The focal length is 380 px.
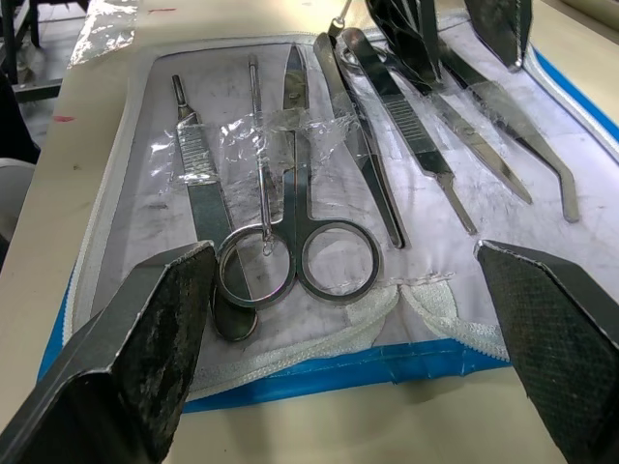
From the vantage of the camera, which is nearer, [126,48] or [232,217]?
[232,217]

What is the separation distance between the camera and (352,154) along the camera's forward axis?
13.1cm

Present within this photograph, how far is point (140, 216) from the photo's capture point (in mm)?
117

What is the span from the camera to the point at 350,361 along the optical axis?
0.092m

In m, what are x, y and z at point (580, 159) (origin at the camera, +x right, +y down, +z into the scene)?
(0.096, -0.024, 0.131)

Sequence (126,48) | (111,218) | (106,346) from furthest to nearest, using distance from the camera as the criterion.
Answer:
(126,48)
(111,218)
(106,346)

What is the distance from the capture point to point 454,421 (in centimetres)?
8.6

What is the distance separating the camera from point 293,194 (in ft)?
0.393

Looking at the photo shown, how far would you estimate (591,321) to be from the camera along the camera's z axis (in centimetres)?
6.0

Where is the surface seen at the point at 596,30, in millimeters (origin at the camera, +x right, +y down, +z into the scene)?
(171, -117, 223)

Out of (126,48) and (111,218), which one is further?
(126,48)

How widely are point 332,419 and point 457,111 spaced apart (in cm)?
12.1

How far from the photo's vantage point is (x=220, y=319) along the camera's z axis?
9.6 cm

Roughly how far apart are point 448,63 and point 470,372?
135 mm

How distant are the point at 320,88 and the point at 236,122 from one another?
0.039 metres

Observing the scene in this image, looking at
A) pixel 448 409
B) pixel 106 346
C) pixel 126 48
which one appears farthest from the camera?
pixel 126 48

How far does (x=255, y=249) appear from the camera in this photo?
11.0 centimetres

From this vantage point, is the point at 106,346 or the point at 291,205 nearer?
the point at 106,346

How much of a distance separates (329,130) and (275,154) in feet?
0.073

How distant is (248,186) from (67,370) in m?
0.080

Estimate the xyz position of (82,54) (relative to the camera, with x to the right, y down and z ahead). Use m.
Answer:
(-0.112, -0.086, 0.186)

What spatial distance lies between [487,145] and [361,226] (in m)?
0.061

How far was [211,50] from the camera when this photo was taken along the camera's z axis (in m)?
0.184
